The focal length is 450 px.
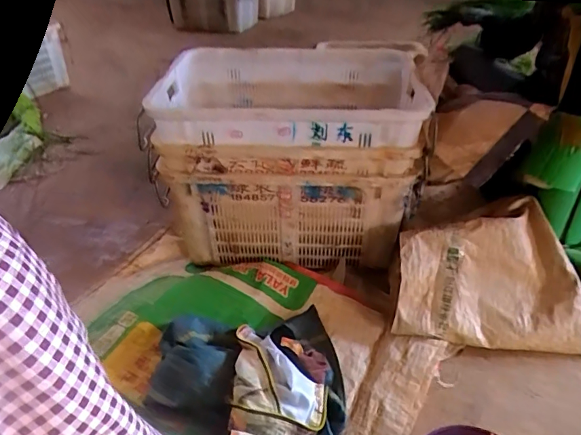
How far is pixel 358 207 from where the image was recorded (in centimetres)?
115.9

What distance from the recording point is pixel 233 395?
918mm

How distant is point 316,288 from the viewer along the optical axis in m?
1.226

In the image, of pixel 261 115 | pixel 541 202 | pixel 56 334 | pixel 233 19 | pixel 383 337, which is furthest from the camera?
pixel 233 19

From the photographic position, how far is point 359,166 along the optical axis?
105.1 centimetres

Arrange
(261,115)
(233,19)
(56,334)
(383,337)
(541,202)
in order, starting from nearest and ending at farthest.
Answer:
(56,334)
(261,115)
(383,337)
(541,202)
(233,19)

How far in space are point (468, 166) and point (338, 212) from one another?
0.340m

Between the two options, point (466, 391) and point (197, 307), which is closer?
point (466, 391)

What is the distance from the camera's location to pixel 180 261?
132.3cm

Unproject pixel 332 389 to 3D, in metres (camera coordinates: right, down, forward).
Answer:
(0.092, 0.373, 0.978)

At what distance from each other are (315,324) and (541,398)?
548 mm

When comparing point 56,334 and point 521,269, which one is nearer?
point 56,334

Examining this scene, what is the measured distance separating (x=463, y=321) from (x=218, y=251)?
0.664 m

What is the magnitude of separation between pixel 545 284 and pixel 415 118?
1.916ft

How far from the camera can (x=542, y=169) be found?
115.6 cm

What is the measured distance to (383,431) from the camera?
93.8 centimetres

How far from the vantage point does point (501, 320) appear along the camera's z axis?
1.138 m

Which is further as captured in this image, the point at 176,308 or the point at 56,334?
the point at 176,308

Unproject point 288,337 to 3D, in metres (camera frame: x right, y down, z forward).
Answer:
(-0.006, 0.286, 1.072)

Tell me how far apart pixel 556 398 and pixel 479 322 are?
23.1cm

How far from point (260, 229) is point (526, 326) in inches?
28.23

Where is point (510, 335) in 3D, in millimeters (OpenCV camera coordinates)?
(553, 296, 1135)

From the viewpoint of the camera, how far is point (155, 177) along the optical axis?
1073mm
